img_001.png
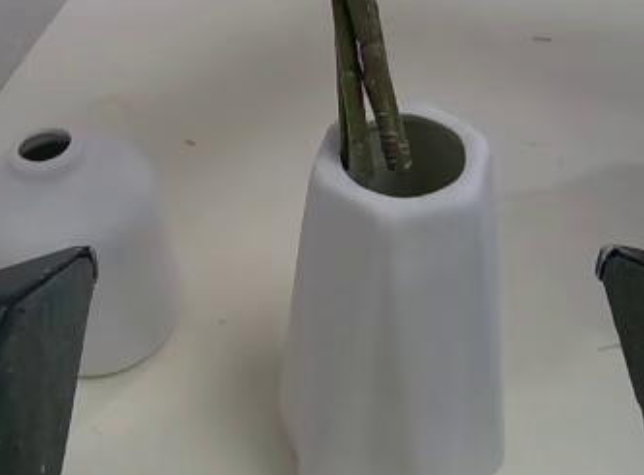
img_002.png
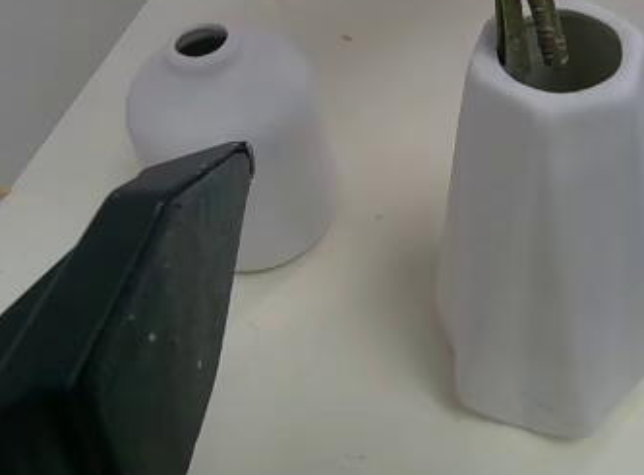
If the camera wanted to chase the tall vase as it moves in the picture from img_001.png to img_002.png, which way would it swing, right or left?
Right
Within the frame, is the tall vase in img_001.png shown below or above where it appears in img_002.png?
Below
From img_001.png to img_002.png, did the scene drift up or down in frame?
Up
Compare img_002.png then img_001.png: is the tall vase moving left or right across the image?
Left
